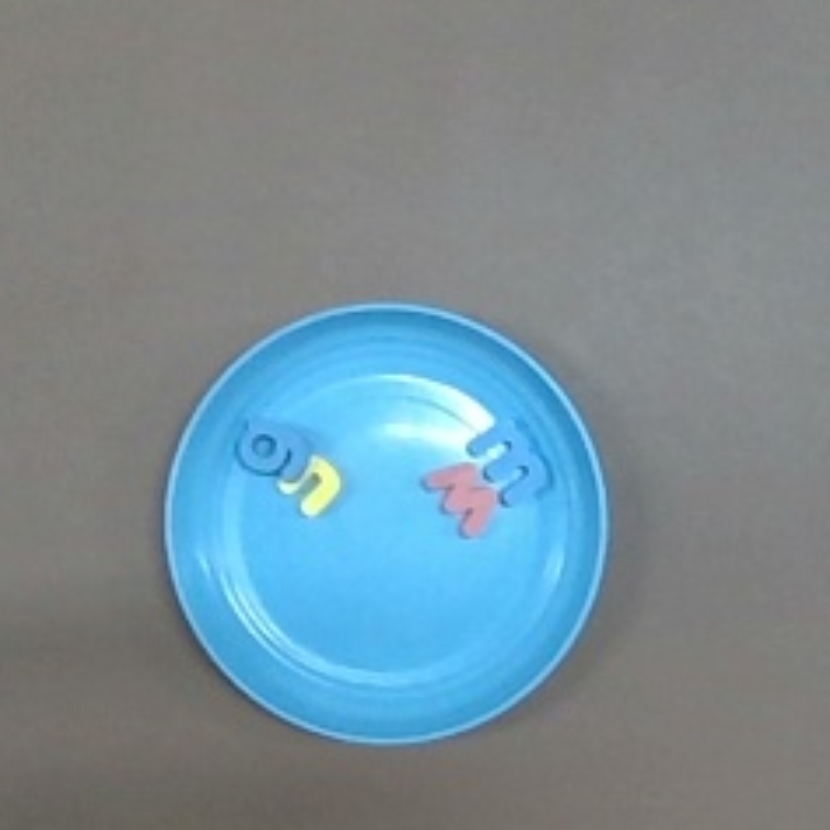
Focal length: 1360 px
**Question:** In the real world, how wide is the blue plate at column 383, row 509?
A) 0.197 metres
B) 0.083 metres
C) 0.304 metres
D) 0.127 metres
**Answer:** A)

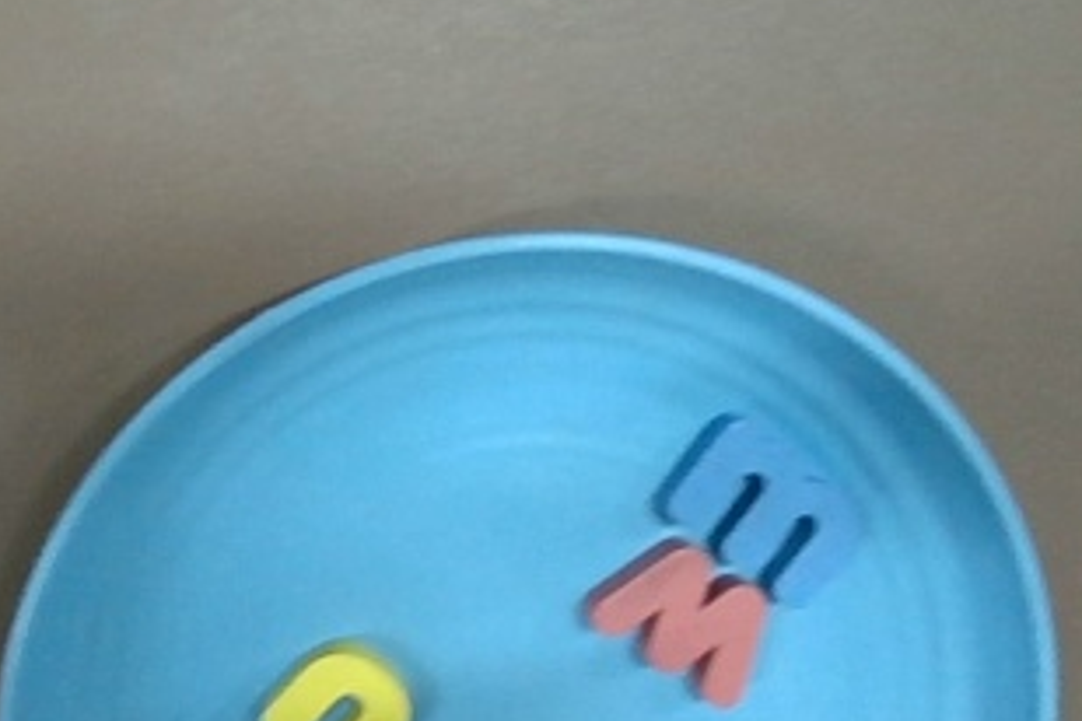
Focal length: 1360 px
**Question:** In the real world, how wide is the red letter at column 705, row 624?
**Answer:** 0.020 metres

